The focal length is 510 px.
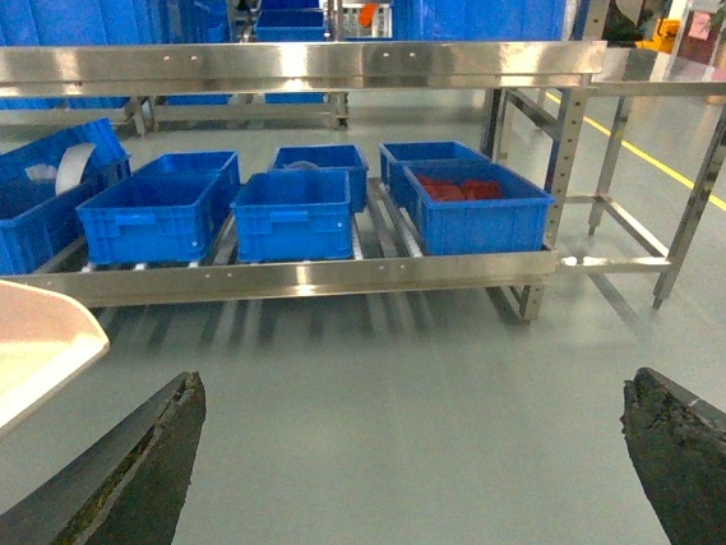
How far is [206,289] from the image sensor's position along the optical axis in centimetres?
138.4

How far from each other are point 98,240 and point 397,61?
0.93m

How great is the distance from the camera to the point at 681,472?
0.08 meters

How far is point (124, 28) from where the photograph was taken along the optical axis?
1.06 metres

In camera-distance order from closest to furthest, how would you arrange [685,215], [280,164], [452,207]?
[452,207] < [685,215] < [280,164]

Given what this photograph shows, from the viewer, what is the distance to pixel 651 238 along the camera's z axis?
6.217ft

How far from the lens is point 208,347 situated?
166.1 cm

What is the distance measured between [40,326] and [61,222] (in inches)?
55.43

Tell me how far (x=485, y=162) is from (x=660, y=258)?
0.69 metres

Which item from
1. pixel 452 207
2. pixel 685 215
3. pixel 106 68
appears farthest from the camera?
pixel 685 215

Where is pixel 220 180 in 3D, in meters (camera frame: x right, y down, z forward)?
(-0.480, -0.309, 1.717)

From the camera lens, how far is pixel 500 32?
1.14 meters

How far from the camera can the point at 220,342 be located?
1681 mm

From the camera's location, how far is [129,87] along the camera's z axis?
3.652 ft

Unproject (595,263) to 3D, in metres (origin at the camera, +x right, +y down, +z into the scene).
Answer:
(0.792, -0.030, 1.741)

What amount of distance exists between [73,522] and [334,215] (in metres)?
1.33

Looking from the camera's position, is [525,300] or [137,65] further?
[525,300]

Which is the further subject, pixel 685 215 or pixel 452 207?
pixel 685 215

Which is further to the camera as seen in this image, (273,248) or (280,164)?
(280,164)

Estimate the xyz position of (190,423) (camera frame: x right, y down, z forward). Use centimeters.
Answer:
(-3.1, 2.8, 9.3)

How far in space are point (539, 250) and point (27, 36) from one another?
4.357 ft

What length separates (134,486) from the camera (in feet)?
0.25

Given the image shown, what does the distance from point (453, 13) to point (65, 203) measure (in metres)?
1.23
